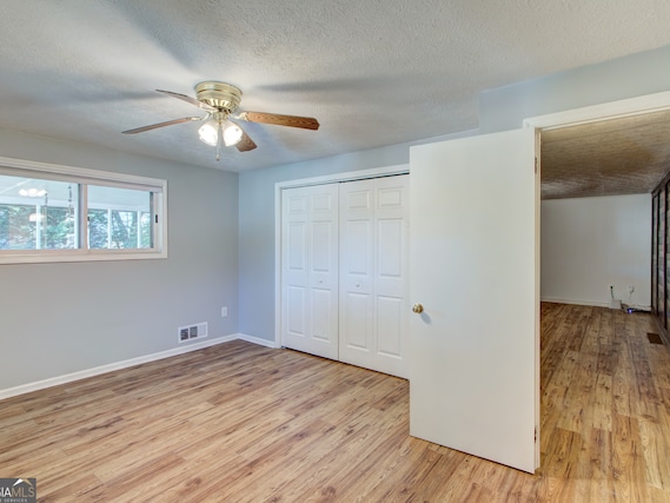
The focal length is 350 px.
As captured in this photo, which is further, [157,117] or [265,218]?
[265,218]

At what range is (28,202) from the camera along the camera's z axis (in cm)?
320

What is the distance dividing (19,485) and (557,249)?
8874mm

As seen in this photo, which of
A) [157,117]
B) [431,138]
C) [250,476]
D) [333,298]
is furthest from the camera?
[333,298]

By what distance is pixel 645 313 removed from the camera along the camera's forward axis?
632cm

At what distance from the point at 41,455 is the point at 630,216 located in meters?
9.15

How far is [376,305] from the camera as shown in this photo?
3.66m

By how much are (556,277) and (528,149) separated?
6982mm

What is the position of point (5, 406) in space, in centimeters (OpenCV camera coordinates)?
(-270, 127, 286)

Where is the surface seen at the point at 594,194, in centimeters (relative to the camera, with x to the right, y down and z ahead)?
(513, -112, 681)

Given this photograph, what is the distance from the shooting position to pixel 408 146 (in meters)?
3.38

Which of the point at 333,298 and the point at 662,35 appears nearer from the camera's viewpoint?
the point at 662,35

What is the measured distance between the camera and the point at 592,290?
23.7ft

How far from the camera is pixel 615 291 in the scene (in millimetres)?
6933

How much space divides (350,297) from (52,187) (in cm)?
313

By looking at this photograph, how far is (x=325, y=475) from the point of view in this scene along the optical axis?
2.01 metres

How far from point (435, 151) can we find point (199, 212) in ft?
10.5

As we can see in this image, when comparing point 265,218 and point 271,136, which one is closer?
point 271,136

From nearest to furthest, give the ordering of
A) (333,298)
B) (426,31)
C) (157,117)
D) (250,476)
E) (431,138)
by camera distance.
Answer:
(426,31) < (250,476) < (157,117) < (431,138) < (333,298)

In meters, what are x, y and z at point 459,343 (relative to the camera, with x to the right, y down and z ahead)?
(0.79, 0.58, 2.18)

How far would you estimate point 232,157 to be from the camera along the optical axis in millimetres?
3891

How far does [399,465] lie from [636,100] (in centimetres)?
239

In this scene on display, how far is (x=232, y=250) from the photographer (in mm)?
4802
